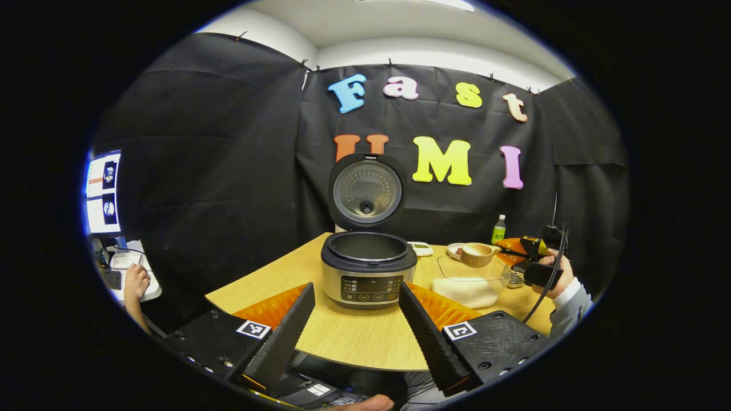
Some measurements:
In this photo, of the rice cooker near <368, 269> and the small dish near <421, 249>, the more distant one is the small dish.
The spot at pixel <462, 278> and the spot at pixel <324, 85> differ in depth, and the closer of them is the spot at pixel <462, 278>.
From the viewpoint of this photo, the spot at pixel <427, 258> is 26.4 inches away.
The photo places the spot at pixel <409, 186> at a depth of 36.4 inches.
